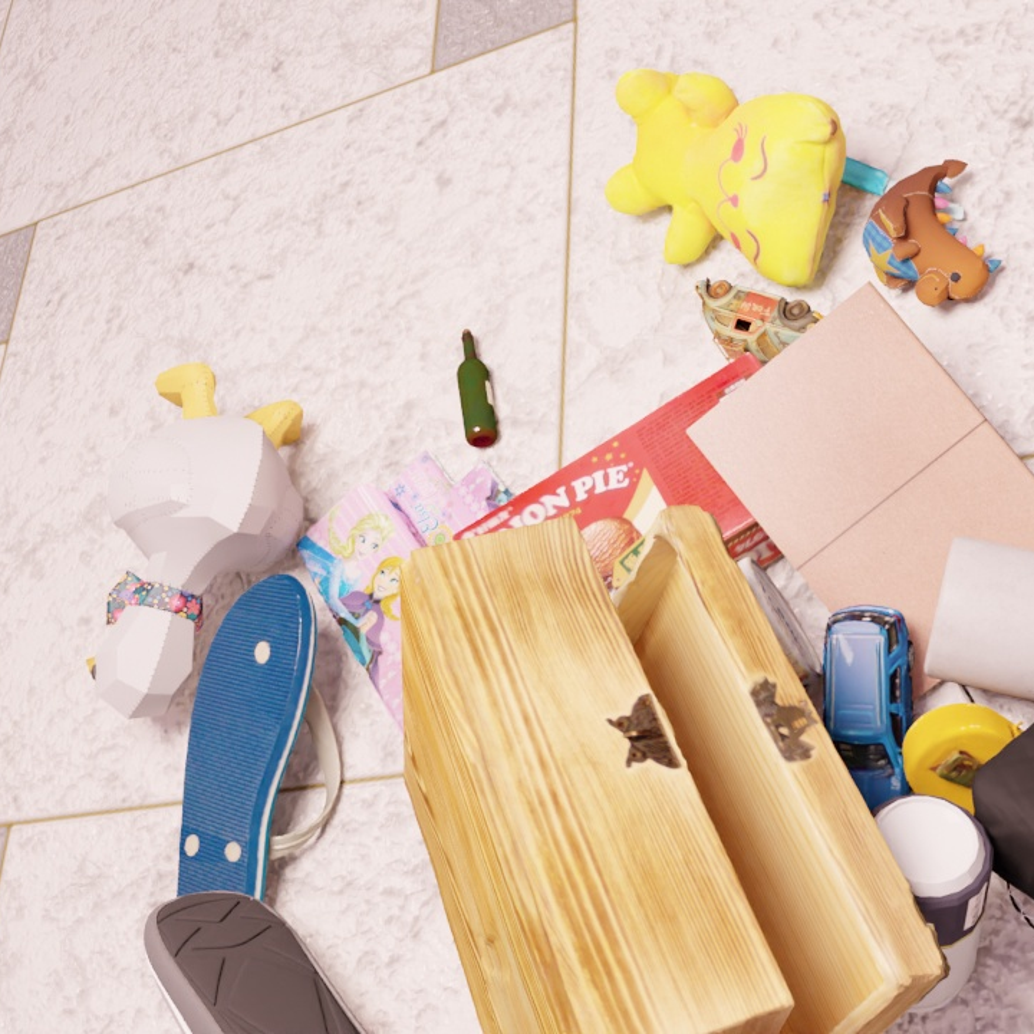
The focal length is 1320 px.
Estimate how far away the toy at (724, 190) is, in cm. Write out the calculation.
Edges: (607, 183), (830, 225)
Physical size: about 16.1 cm
Size in pixels = sqrt((830 - 607)^2 + (225 - 183)^2) = 227 px
Depth = focal length * physical size / size in pixels = 1320 * 16.1 / 227 = 93.6 cm
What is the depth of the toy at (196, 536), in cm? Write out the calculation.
Edges: (277, 401), (127, 717)
Physical size: about 26.3 cm
Size in pixels = sqrt((277 - 127)^2 + (717 - 401)^2) = 350 px
Depth = focal length * physical size / size in pixels = 1320 * 26.3 / 350 = 99.2 cm
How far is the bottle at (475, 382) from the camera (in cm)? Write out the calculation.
Edges: (468, 330), (485, 448)
Physical size: about 9.1 cm
Size in pixels = sqrt((485 - 468)^2 + (448 - 330)^2) = 119 px
Depth = focal length * physical size / size in pixels = 1320 * 9.1 / 119 = 100.9 cm
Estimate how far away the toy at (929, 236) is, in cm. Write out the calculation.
Edges: (923, 168), (968, 301)
Physical size: about 9.2 cm
Size in pixels = sqrt((968 - 923)^2 + (301 - 168)^2) = 140 px
Depth = focal length * physical size / size in pixels = 1320 * 9.2 / 140 = 86.7 cm
